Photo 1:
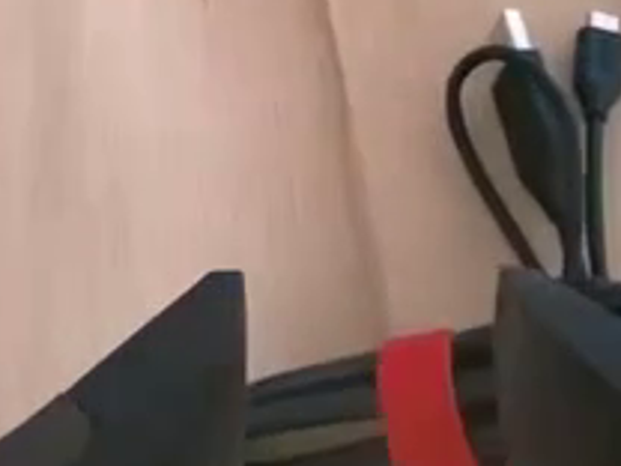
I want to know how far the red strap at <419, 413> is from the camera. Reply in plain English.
The depth is 0.168 m.
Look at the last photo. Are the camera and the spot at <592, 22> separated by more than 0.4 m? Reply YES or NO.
NO.
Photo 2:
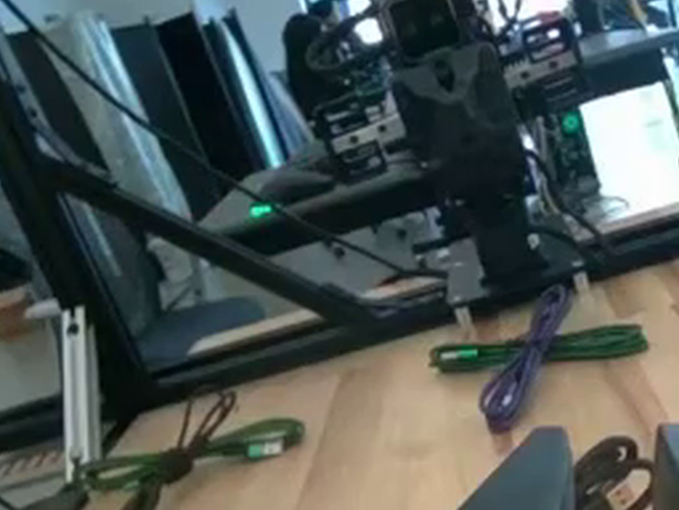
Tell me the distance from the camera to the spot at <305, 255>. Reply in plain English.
That's 1.244 m.
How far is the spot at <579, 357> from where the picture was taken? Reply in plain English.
Looks like 0.589 m.
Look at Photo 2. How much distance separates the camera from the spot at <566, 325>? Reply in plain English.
Roughly 0.663 m.
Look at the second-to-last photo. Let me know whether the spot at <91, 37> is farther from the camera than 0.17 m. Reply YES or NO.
YES.
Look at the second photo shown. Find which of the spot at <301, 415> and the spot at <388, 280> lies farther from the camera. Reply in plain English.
The spot at <388, 280> is farther.
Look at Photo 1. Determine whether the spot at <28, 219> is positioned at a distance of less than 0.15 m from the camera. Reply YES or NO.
NO.
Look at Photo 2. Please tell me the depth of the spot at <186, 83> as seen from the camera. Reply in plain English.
Looks like 5.964 m.
